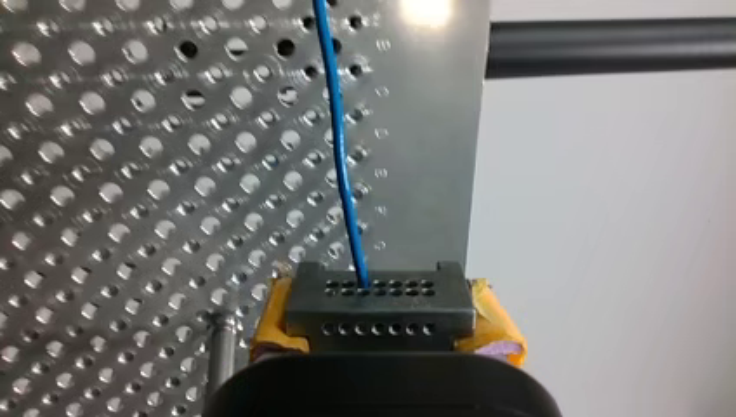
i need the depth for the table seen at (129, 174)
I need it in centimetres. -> Maybe 23.3 cm.
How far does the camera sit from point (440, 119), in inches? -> Point (440, 119) sits about 9.9 in away.
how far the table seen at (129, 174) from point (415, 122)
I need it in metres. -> 0.132 m
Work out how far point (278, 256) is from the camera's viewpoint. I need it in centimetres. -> 26.3 cm from the camera.
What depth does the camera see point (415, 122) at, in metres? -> Around 0.249 m.
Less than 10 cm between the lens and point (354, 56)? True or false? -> False
